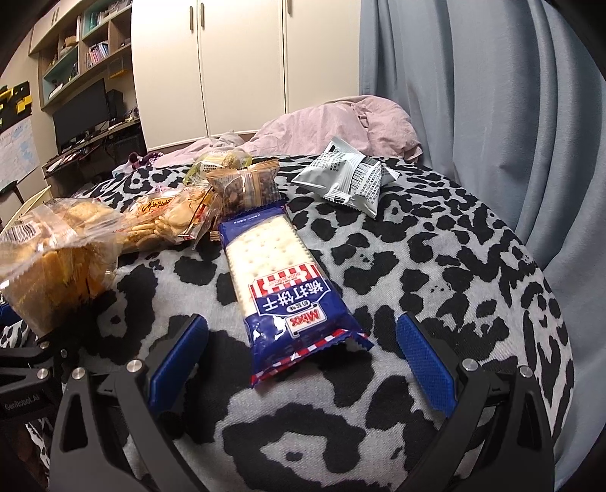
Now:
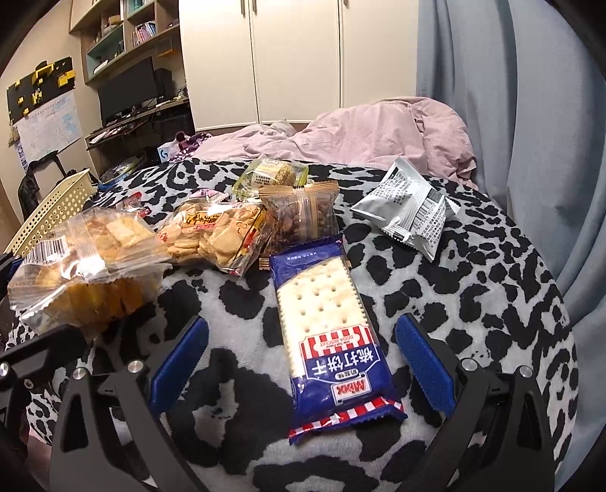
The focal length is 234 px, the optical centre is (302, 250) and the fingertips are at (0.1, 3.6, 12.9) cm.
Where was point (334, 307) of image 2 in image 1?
[279, 253]
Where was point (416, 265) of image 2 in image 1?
[360, 222]
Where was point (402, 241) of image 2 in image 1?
[343, 203]
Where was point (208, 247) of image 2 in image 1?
[163, 223]
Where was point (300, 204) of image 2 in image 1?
[243, 178]
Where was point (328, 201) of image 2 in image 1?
[269, 174]
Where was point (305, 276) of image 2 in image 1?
[251, 233]
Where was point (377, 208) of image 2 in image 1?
[316, 177]
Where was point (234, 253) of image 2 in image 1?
[187, 224]
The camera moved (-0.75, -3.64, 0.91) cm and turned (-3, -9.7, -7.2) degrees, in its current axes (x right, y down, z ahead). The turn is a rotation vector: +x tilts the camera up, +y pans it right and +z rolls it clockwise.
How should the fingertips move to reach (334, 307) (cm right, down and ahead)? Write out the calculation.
Same point in image 1: (279, 253)
Lens distortion: small
Corrected for the turn = (279, 253) rotated by (3, 9.7, 7.2) degrees = (319, 240)
Disparity in y = 240 - 307 = -67 px
Pixels from centre = 240 - 250 = -10 px
Depth = (focal length × move down - pixels from centre × move ahead) / disparity = (234 × (-3.64) - (-10) × 0.91) / (-67) = (-851.76 - (-9.1)) / (-67) = -842.66 / (-67) = 12.6 cm
Right of the camera ≈ 1.8 cm
Down from the camera ≈ 3.2 cm
From the fingertips = (right, down, depth) - fingertips = (1.8, 3.2, 12.6) - (0.1, 3.6, 12.9) = (1.7, -0.4, -0.3) cm
Between the fingers? yes
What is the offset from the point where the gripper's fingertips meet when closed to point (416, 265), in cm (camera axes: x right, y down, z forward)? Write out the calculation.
Same point in image 1: (360, 222)
Lens distortion: small
Corrected for the turn = (360, 222) rotated by (3, 9.7, 7.2) degrees = (409, 218)
Disparity in y = 218 - 265 = -47 px
Pixels from centre = 218 - 250 = -32 px
Depth = (focal length × move down - pixels from centre × move ahead) / disparity = (234 × (-3.64) - (-32) × 0.91) / (-47) = (-851.76 - (-29.12)) / (-47) = -822.64 / (-47) = 17.5 cm
Right of the camera ≈ 9.4 cm
Down from the camera ≈ 1.2 cm
From the fingertips = (right, down, depth) - fingertips = (9.4, 1.2, 17.5) - (0.1, 3.6, 12.9) = (9.3, -2.4, 4.6) cm
Between the fingers? no
